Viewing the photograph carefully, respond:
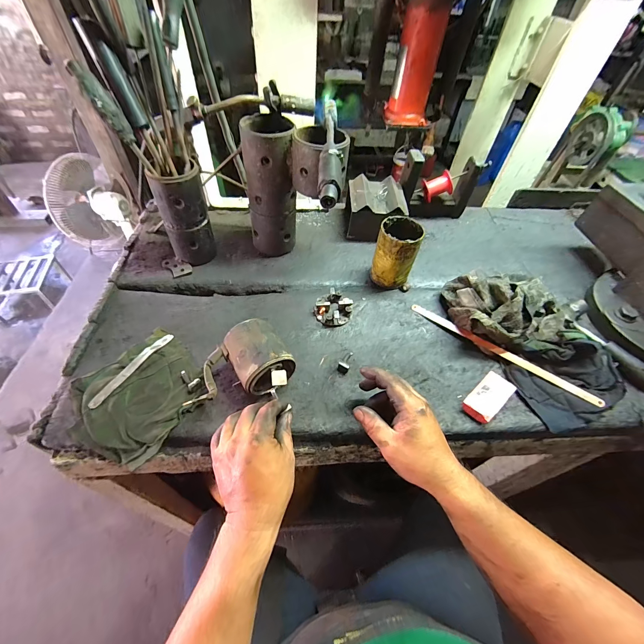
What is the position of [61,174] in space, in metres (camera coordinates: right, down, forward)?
(-1.187, -0.674, 1.383)

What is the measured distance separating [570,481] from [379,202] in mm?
1170

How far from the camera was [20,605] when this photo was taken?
917 millimetres

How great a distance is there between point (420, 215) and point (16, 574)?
1.64 metres

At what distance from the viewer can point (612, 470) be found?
3.058 feet

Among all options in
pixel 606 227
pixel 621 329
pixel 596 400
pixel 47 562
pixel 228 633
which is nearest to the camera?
pixel 228 633

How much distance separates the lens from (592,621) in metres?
0.29

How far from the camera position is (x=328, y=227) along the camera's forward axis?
2.327ft

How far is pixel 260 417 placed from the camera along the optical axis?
368 millimetres

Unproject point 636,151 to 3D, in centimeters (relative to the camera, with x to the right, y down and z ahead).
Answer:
(144.5, -78.3, 139.3)

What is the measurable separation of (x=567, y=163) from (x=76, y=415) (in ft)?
4.75

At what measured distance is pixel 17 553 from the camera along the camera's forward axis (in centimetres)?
100.1

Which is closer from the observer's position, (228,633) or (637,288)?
(228,633)

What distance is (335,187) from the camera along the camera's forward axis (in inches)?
14.32

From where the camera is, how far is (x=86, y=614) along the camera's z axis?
2.930 ft

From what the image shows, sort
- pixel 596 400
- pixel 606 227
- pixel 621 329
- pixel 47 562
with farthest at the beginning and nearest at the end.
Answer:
pixel 47 562 > pixel 606 227 > pixel 621 329 > pixel 596 400

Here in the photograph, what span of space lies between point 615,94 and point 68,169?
272.9 centimetres

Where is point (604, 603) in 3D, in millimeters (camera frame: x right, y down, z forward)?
(273, 272, 293)

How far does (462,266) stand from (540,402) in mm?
314

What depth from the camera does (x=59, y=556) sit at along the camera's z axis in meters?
1.01

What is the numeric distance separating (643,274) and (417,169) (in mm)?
452

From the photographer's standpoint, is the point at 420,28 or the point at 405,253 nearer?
the point at 405,253

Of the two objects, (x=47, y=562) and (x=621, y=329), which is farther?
(x=47, y=562)
